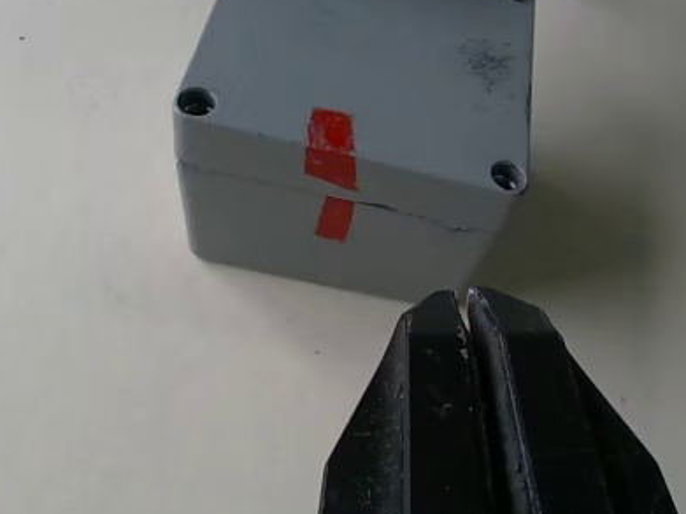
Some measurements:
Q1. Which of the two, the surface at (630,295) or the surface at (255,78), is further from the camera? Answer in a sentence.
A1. Seen from the camera, of the surface at (630,295) and the surface at (255,78) the further one is the surface at (630,295).

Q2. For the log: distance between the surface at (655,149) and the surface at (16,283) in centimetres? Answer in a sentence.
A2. The actual distance between the surface at (655,149) and the surface at (16,283) is close to 20.3 centimetres.

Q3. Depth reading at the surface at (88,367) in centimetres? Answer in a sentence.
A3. From the viewpoint of this photo, the surface at (88,367) is 17.4 centimetres away.

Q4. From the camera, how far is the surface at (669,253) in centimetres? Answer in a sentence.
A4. The estimated depth of the surface at (669,253) from the camera is 21.4 centimetres.

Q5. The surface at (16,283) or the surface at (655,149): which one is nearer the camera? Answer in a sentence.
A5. Of the surface at (16,283) and the surface at (655,149), nearest the camera position is the surface at (16,283).

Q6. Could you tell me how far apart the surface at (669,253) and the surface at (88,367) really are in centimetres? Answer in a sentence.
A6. Between the surface at (669,253) and the surface at (88,367), the distance is 17.3 centimetres.

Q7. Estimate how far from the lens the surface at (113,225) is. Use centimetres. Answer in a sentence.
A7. The surface at (113,225) lies at roughly 19.3 centimetres from the camera.

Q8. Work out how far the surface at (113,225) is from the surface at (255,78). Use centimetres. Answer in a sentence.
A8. The vector from the surface at (113,225) to the surface at (255,78) has a length of 6.8 centimetres.

